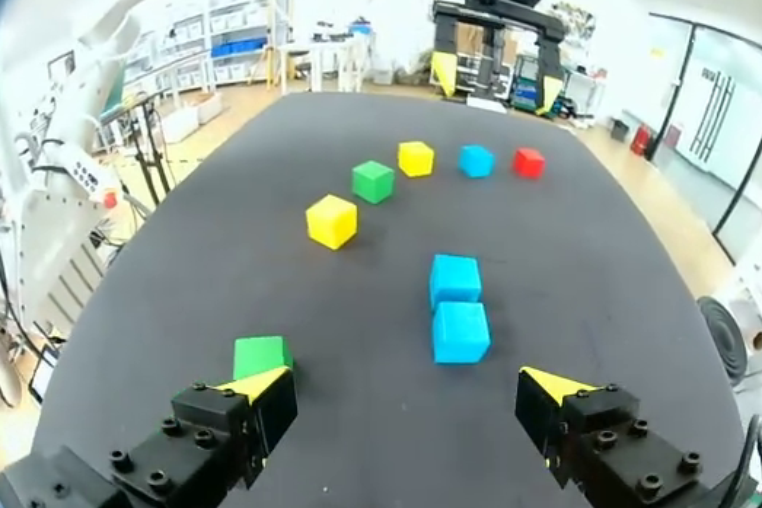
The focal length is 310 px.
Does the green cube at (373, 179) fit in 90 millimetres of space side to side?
yes

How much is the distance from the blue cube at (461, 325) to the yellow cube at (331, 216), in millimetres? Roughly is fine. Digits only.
134

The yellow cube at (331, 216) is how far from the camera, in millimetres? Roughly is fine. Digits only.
240

